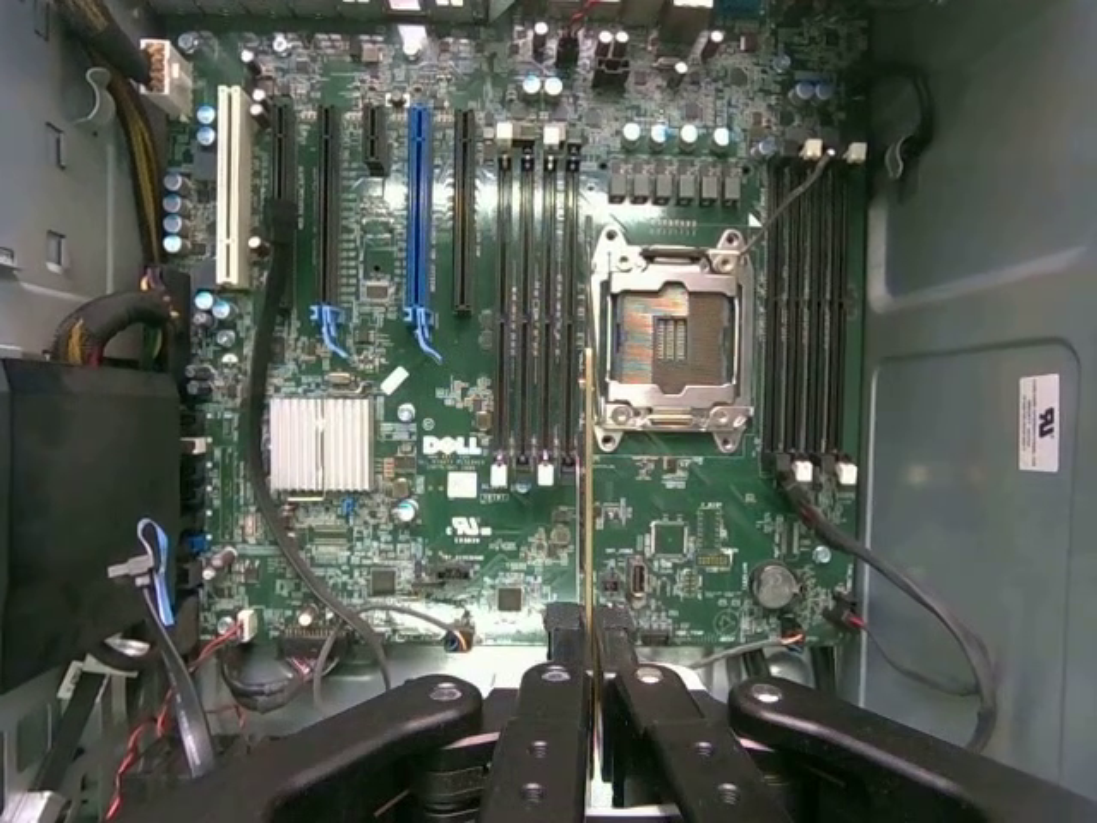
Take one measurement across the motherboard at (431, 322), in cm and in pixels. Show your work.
True size ≈ 30.5 cm
Opposite edges: (194, 322), (859, 322)
Apparent size = 859 − 194 = 665 px
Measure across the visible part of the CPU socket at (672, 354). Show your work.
True size ≈ 8.4 cm
Opposite edges: (672, 247), (672, 431)
Apparent size = 431 − 247 = 184 px
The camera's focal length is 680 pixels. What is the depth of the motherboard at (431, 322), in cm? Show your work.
Depth = focal length × true size / apparent size = 680 × 30.5 / 665 = 31.2 cm
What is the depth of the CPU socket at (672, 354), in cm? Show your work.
Depth = focal length × true size / apparent size = 680 × 8.4 / 184 = 31.0 cm
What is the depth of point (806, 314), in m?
0.315
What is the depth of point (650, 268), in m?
0.310
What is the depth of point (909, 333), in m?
0.287
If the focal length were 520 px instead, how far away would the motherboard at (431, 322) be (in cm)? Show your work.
Depth = focal length × true size / apparent size = 520 × 30.5 / 665 = 23.8 cm
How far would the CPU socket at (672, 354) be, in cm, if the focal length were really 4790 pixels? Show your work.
Depth = focal length × true size / apparent size = 4790 × 8.4 / 184 = 218.7 cm
